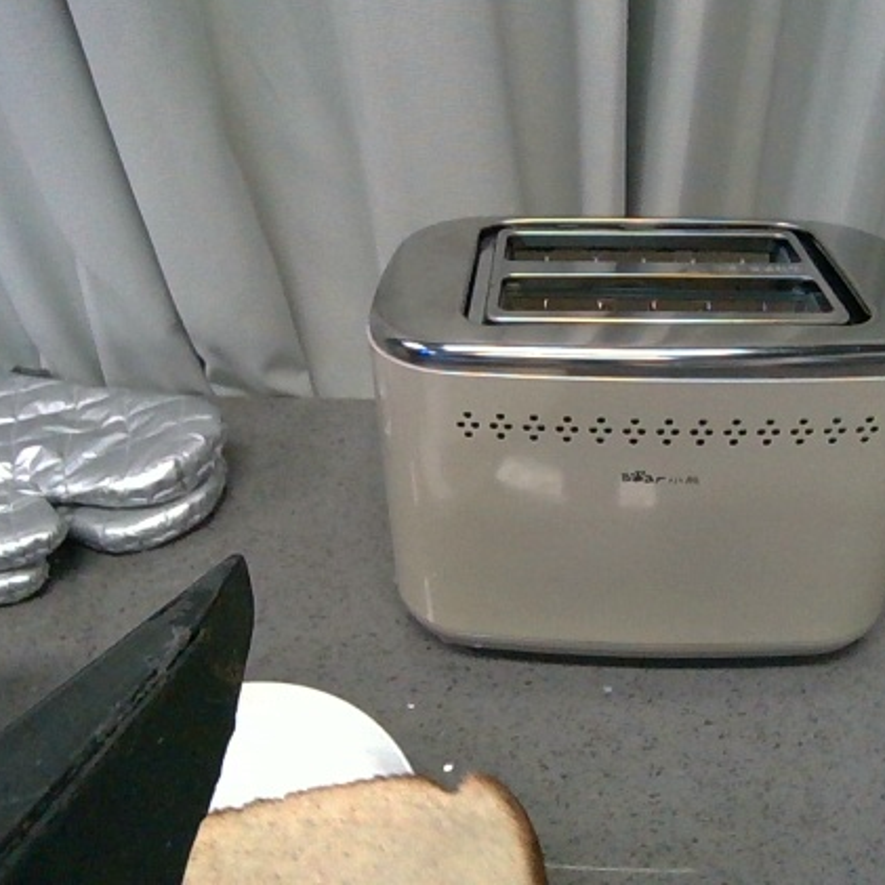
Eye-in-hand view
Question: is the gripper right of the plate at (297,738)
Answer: Yes

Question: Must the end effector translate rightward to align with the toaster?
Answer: Yes

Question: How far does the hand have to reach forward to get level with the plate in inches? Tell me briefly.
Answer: I'd say 6.5 inches.

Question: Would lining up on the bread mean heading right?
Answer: No

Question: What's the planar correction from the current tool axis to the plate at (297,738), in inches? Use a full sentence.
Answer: The gripper should go 4.1 inches to the left and 9.8 inches down.

